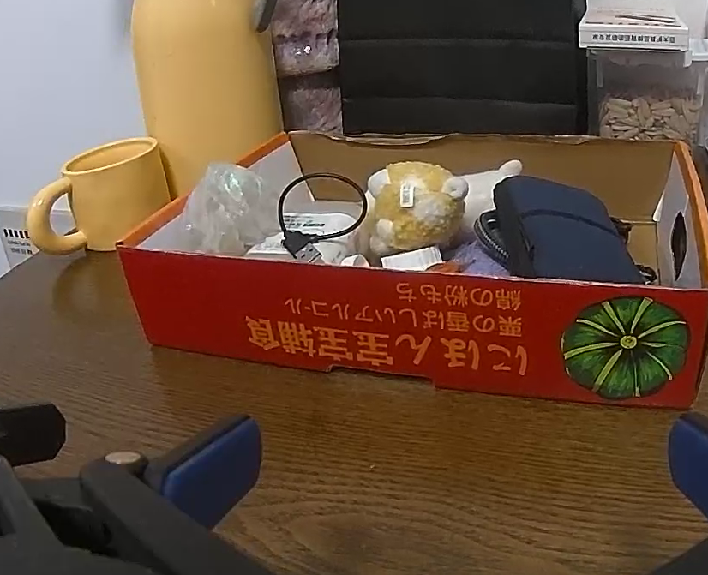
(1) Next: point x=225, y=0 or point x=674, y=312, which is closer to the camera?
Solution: Point x=674, y=312
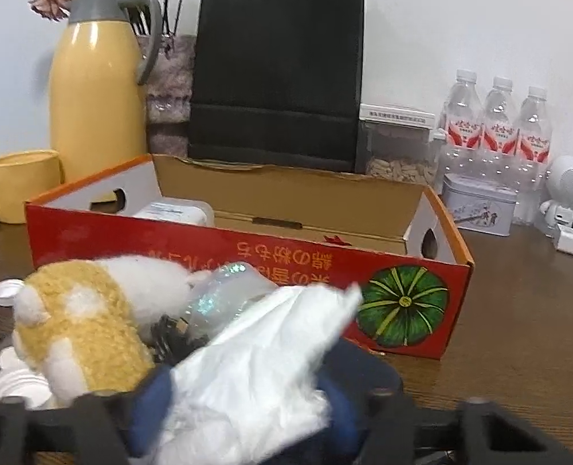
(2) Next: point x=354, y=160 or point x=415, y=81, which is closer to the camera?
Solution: Point x=354, y=160
